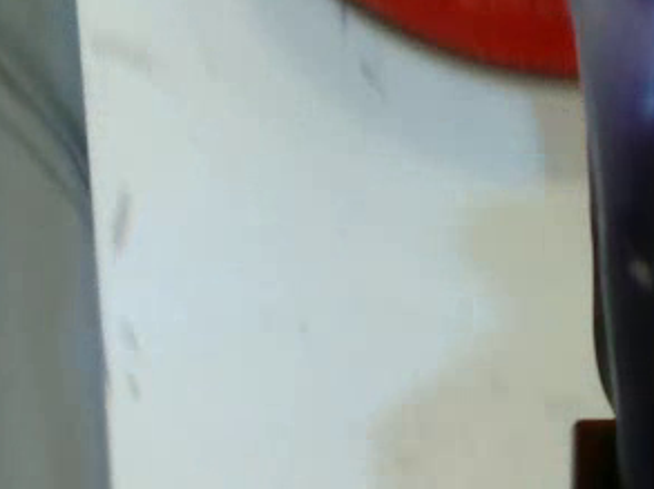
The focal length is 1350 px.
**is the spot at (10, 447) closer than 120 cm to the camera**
Yes

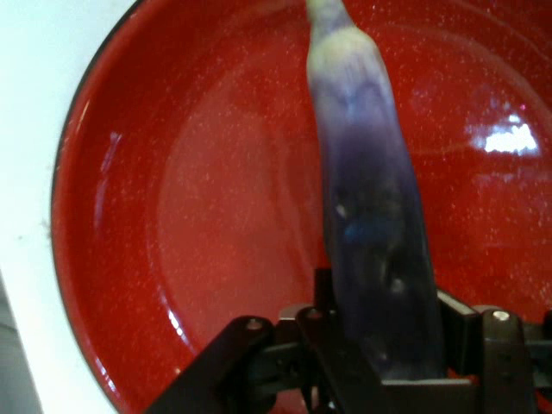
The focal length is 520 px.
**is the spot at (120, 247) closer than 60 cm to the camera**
Yes

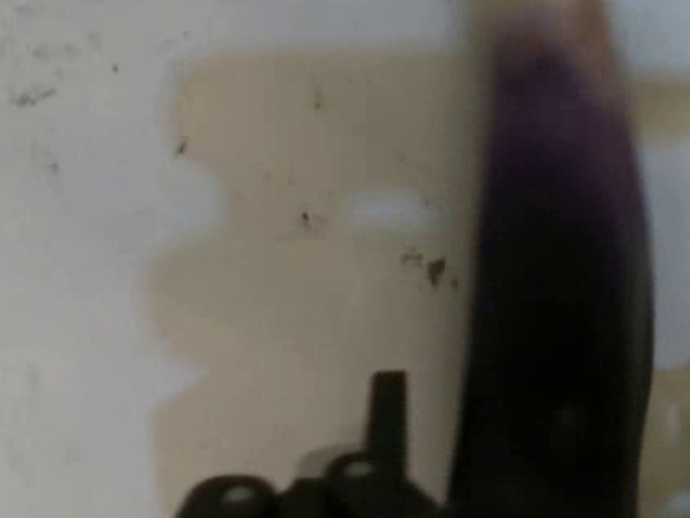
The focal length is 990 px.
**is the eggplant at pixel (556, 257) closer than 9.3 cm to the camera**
No

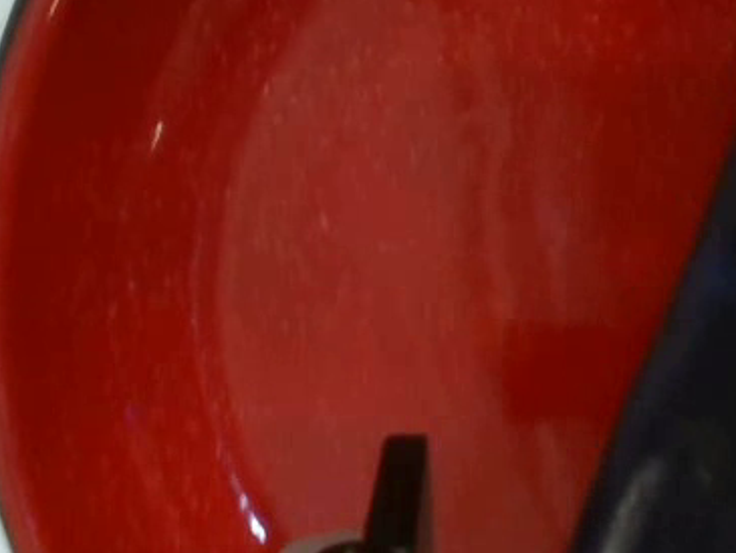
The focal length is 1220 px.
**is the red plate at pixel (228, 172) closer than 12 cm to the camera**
No

